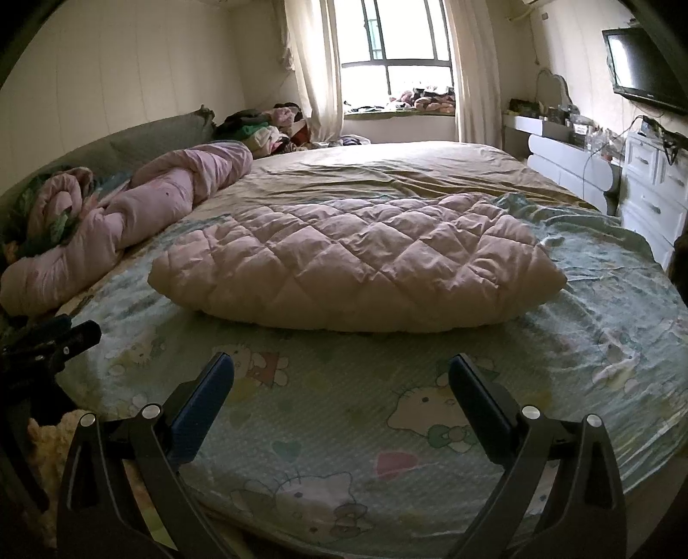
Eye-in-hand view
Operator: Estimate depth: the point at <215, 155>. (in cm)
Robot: 106.1 cm
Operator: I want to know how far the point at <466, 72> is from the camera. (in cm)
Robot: 176.8 cm
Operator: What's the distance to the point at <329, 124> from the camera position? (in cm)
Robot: 234.3 cm
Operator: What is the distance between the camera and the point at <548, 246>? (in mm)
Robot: 385 mm
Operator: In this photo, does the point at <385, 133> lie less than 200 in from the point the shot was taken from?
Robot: yes
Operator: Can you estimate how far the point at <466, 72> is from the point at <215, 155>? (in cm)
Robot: 246.0 cm
